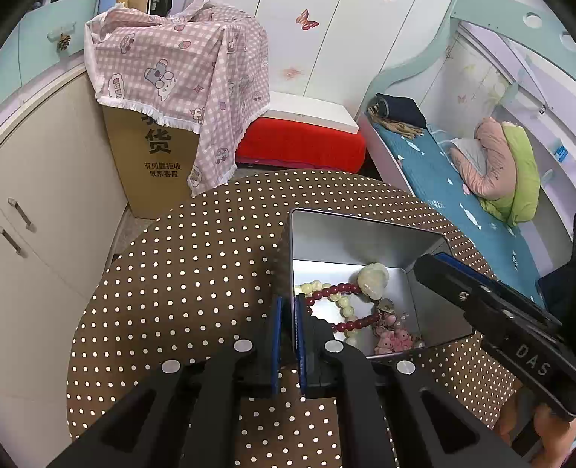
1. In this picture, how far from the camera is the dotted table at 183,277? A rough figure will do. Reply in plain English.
173 mm or so.
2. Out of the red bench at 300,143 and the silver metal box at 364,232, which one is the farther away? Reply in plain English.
The red bench is more distant.
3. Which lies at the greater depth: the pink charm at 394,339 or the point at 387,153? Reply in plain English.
I'd go with the point at 387,153.
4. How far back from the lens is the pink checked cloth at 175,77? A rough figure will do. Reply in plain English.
Close to 465 mm.
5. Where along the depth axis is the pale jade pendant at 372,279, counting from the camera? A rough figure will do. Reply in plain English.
Around 194 mm.
